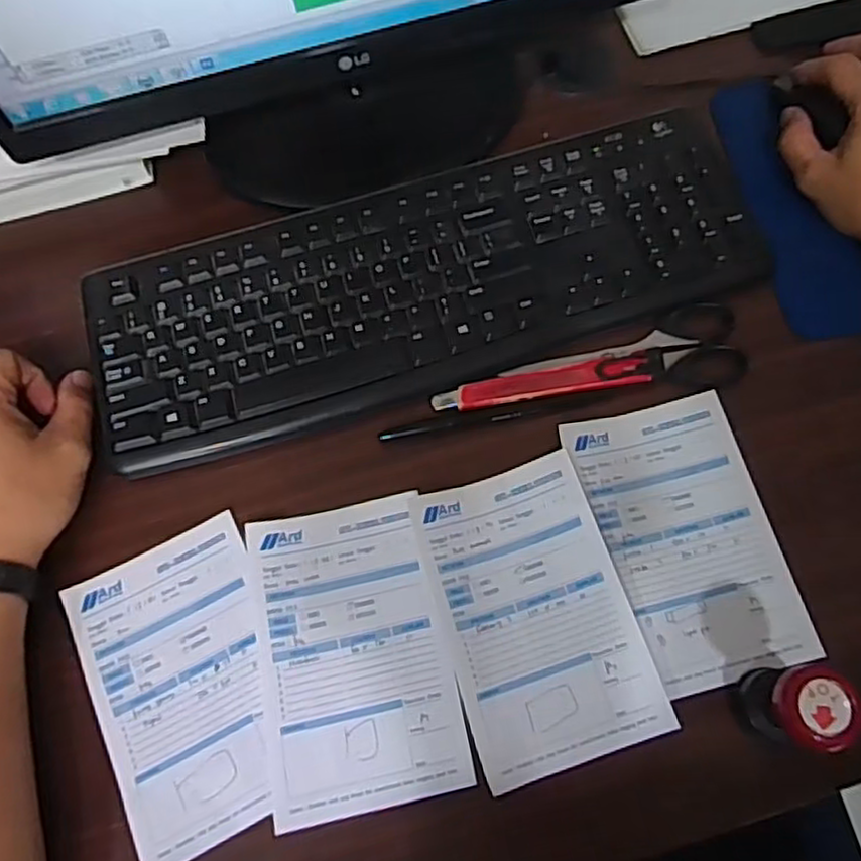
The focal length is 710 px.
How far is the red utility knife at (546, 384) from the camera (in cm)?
43.8
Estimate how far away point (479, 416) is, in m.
0.431
